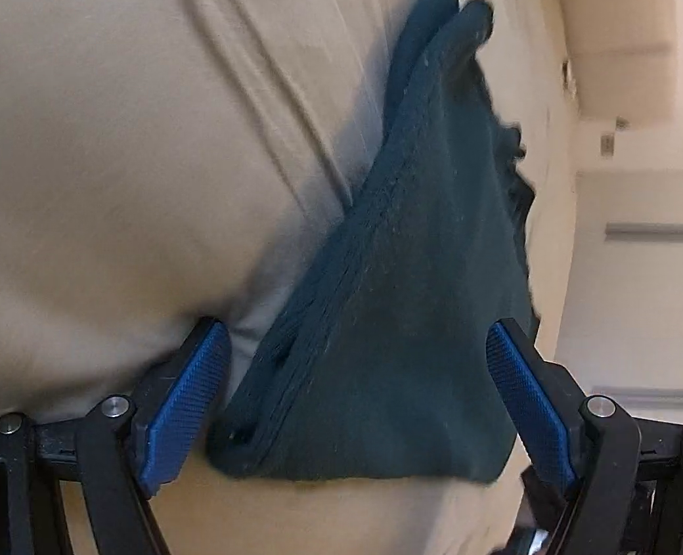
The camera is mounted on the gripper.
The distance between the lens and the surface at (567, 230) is 123.5 cm.
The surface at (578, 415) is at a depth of 6.9 cm.
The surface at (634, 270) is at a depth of 191.8 cm.
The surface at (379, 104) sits 16.6 cm from the camera.
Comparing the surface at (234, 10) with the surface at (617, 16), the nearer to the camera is the surface at (234, 10).
